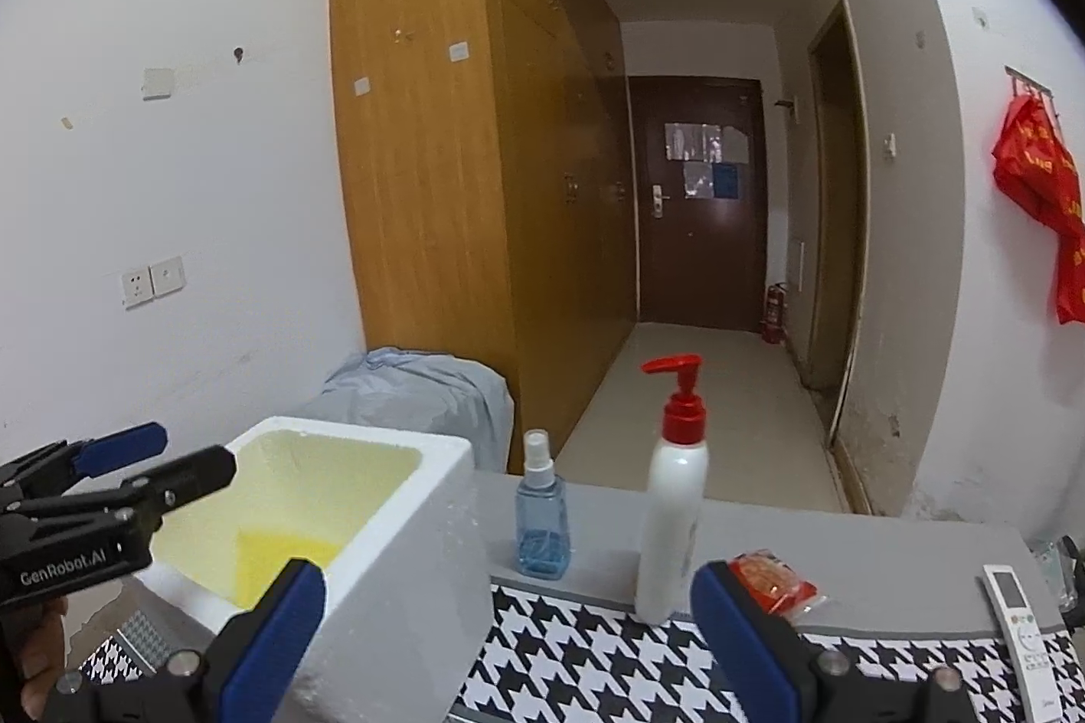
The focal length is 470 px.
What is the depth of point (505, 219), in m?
1.196
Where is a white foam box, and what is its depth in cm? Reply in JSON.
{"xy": [384, 646], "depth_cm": 19.0}
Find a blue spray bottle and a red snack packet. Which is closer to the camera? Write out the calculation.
Blue spray bottle: pixel (541, 516), depth ≈ 34.4 cm
Red snack packet: pixel (771, 585), depth ≈ 29.6 cm
Comparison: 29.6 < 34.4
Closer to the camera: red snack packet
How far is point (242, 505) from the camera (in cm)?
28.2
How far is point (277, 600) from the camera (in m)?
0.086
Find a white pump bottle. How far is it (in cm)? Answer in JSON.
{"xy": [671, 508], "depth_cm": 26.5}
